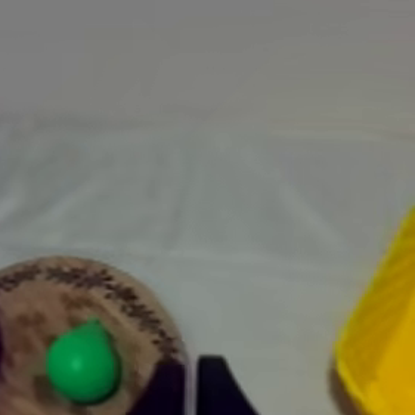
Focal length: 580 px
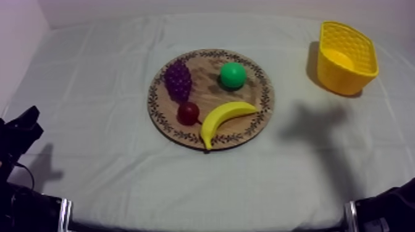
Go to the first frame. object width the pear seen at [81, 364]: 6 centimetres
